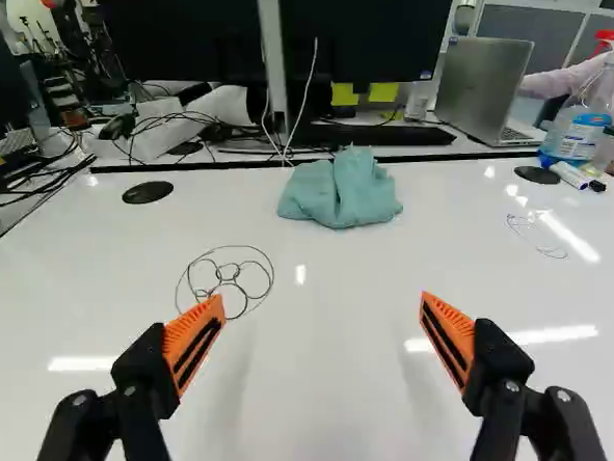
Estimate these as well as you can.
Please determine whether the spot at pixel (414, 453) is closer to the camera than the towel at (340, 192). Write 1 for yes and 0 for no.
1
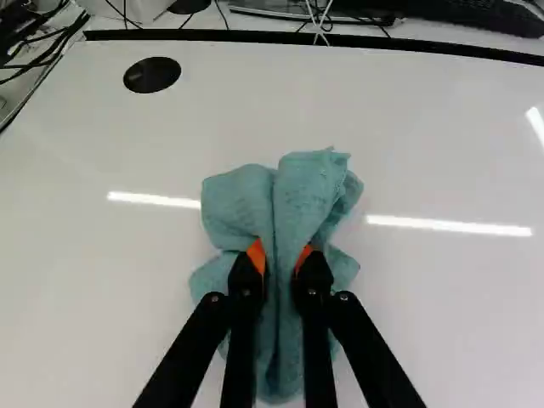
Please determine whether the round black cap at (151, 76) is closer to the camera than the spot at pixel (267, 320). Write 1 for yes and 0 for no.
0
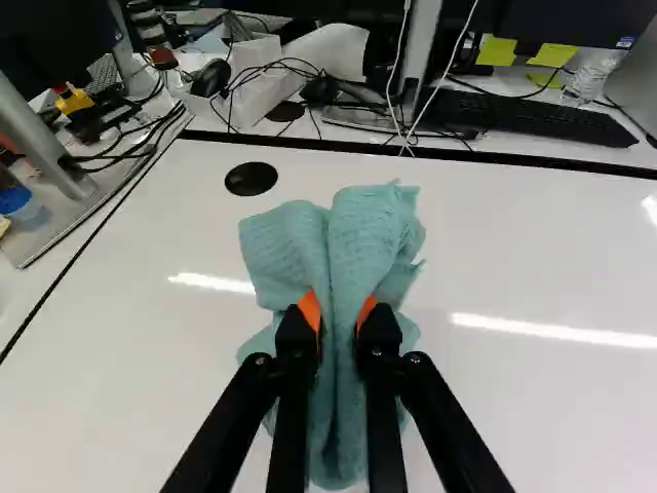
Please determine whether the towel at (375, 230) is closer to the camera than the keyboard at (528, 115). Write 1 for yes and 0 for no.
1
